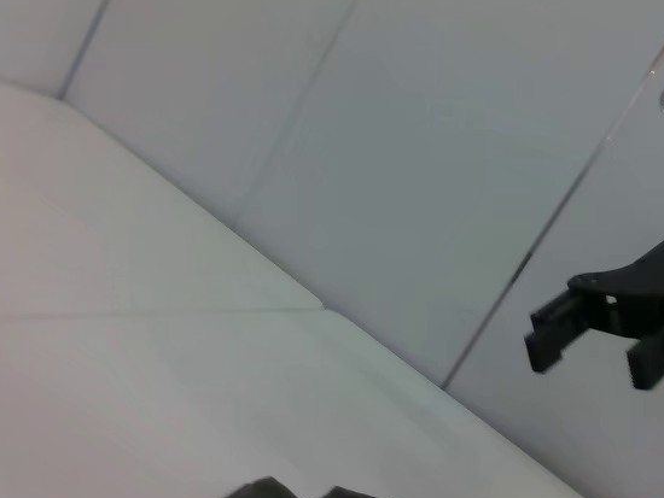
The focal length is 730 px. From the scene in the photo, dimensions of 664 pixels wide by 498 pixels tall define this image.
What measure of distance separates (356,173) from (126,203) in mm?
291

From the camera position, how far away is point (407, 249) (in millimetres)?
923

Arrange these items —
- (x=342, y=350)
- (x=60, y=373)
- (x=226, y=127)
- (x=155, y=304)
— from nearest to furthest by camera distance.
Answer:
(x=60, y=373) < (x=155, y=304) < (x=342, y=350) < (x=226, y=127)

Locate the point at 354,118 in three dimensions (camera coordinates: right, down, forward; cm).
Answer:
(2.9, -17.0, 95.8)

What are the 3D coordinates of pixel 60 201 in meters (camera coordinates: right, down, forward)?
(-0.282, -0.049, 0.770)

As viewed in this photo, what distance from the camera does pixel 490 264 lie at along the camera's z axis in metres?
0.876

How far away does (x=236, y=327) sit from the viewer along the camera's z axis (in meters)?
0.720

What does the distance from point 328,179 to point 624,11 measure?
1.307ft

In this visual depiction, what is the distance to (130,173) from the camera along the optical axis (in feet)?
3.352

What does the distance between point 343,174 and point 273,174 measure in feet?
0.347

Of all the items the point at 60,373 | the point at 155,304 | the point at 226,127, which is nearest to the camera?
the point at 60,373

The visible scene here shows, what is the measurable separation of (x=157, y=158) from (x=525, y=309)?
22.51 inches

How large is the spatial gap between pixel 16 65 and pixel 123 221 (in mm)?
384

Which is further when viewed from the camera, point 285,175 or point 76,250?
point 285,175

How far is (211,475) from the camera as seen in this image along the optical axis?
469 mm

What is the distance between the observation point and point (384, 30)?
3.094 feet

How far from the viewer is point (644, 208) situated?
805 millimetres

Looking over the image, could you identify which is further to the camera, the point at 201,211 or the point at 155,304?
the point at 201,211

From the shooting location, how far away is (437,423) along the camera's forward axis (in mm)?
780

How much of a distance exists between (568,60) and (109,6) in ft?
2.241

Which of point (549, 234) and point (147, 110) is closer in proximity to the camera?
point (549, 234)

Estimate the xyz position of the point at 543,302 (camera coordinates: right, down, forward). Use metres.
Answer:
(0.243, 0.061, 0.849)

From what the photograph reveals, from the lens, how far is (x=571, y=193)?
83.9 centimetres
